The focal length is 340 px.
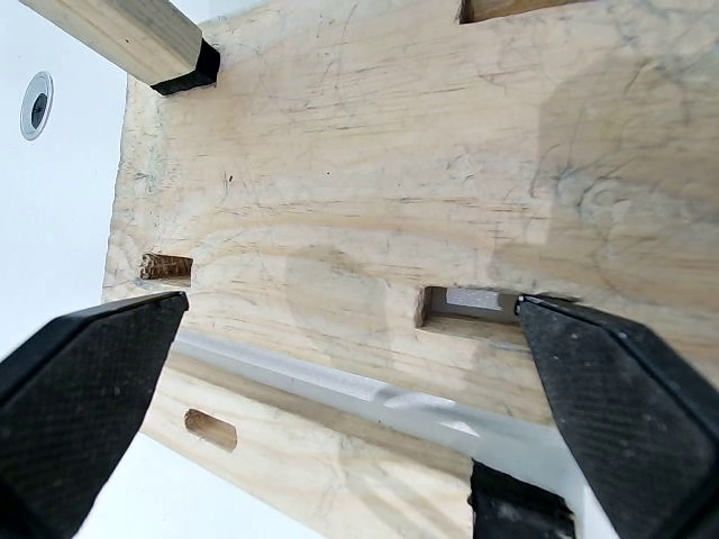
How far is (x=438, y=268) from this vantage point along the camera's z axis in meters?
0.110

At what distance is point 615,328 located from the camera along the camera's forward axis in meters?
0.071

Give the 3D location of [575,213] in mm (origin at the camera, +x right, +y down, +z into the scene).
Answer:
(63, -21, 99)

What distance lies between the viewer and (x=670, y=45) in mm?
111

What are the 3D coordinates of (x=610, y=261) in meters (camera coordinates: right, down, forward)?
(0.070, -0.007, 0.094)

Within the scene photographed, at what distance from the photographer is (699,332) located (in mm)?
85

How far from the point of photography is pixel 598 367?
0.070 meters

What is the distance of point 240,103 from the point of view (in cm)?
17.3

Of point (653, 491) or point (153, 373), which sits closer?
point (653, 491)

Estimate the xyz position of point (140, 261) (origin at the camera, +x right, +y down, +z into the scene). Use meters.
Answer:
(-0.116, -0.014, 0.182)

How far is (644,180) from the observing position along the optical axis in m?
0.101

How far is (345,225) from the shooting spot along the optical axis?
130 mm

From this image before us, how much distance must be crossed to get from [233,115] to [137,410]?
0.463 feet

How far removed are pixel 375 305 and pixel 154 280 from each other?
4.99 inches

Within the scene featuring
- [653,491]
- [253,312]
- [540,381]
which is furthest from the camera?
[253,312]

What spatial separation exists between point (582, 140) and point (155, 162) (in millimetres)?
196

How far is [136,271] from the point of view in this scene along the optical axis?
185 mm

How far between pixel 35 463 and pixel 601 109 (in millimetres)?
169

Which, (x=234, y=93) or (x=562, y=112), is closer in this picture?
(x=562, y=112)

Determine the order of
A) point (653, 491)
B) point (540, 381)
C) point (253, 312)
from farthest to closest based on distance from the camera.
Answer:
point (253, 312) → point (540, 381) → point (653, 491)

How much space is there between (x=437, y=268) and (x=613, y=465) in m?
0.065

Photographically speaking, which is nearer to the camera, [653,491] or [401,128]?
[653,491]

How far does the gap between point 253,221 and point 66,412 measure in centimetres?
10.0
